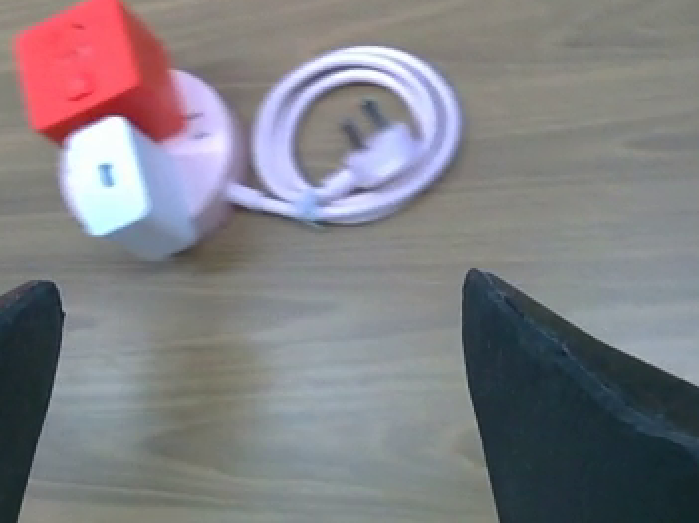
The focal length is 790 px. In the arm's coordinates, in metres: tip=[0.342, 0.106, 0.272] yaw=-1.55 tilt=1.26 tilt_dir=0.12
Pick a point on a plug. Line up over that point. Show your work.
Plug: at (120, 183)
Going straight down, the gripper lands at: (429, 419)
Error right in the picture ≈ -0.120 m
Error up in the picture ≈ 0.099 m
Picture right, in the arm's axes = (cos(yaw), sin(yaw)) = (cos(-1.55), sin(-1.55)) = (0.021, -1.000)
Picture up, in the arm's axes = (-sin(yaw), cos(yaw)) = (1.000, 0.021)
Move = error right × picture right + error up × picture up = -0.120 × (0.021, -1.000) + 0.099 × (1.000, 0.021) = (0.096, 0.122) m
Target = tip + move = (0.342, 0.106) + (0.096, 0.122) = (0.438, 0.228) m
Length of the move = √(0.096² + 0.122²) = 0.155 m
Lined up already (within 0.02 m)? 0.155 ≥ 0.02, so no
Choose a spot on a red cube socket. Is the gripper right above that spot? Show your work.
Red cube socket: at (94, 64)
Going straight down, the gripper lands at: (429, 419)
Error right in the picture ≈ -0.136 m
Error up in the picture ≈ 0.160 m
Picture right, in the arm's axes = (cos(yaw), sin(yaw)) = (cos(-1.55), sin(-1.55)) = (0.021, -1.000)
Picture up, in the arm's axes = (-sin(yaw), cos(yaw)) = (1.000, 0.021)
Move = error right × picture right + error up × picture up = -0.136 × (0.021, -1.000) + 0.160 × (1.000, 0.021) = (0.157, 0.139) m
Target = tip + move = (0.342, 0.106) + (0.157, 0.139) = (0.499, 0.245) m
Length of the move = √(0.157² + 0.139²) = 0.210 m
Lined up (within 0.02 m)? 0.210 ≥ 0.02, so no
